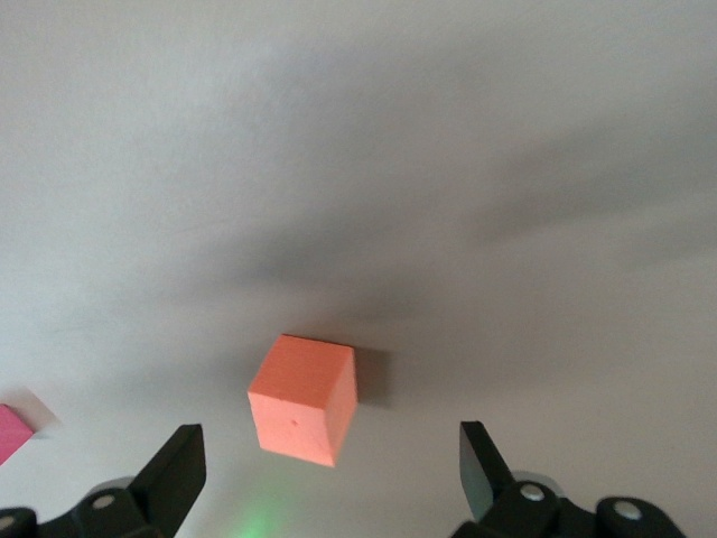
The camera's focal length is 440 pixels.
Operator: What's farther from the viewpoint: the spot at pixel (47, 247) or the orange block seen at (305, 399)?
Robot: the spot at pixel (47, 247)
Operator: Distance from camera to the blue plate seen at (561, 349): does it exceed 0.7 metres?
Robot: This photo doesn't show any blue plate.
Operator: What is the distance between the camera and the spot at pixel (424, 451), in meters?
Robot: about 0.373 metres
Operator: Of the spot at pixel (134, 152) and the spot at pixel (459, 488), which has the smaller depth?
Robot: the spot at pixel (134, 152)
